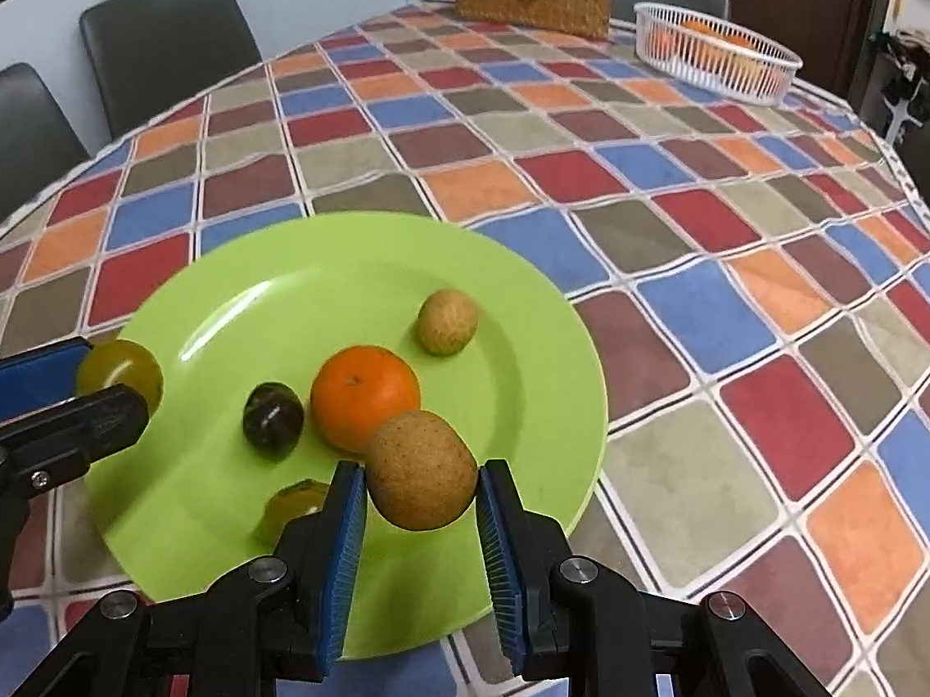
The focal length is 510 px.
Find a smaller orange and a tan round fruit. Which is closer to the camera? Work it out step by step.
Smaller orange: at (365, 386), depth: about 17.4 cm
Tan round fruit: at (420, 463), depth: about 11.1 cm
Comparison: 11.1 < 17.4
Answer: tan round fruit
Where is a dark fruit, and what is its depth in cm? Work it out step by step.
Position in the image: (274, 411)
Edges: (257, 450), (289, 387)
Span in the image = sqrt((289 - 257)^2 + (450 - 387)^2) = 71 px
Physical span: about 2.6 cm
Depth = focal length * physical span / span in the image = 510 * 2.6 / 71 = 18.7 cm
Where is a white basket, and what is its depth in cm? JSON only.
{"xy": [733, 60], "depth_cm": 49.9}
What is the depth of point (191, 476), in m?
0.180
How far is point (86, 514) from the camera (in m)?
0.171
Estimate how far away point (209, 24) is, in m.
0.843
